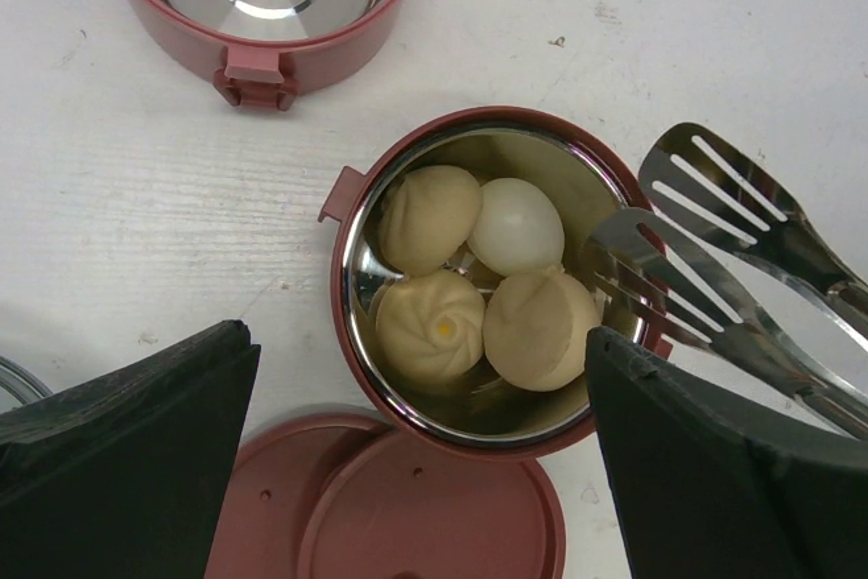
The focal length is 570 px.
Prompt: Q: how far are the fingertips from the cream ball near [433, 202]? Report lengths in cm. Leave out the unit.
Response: 12.2

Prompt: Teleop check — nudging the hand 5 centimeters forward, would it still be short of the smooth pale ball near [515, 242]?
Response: Yes

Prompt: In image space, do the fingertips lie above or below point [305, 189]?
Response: Below

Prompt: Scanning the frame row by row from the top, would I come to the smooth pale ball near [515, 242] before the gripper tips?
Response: Yes

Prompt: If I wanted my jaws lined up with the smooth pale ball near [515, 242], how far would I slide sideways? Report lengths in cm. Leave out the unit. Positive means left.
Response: -4.3

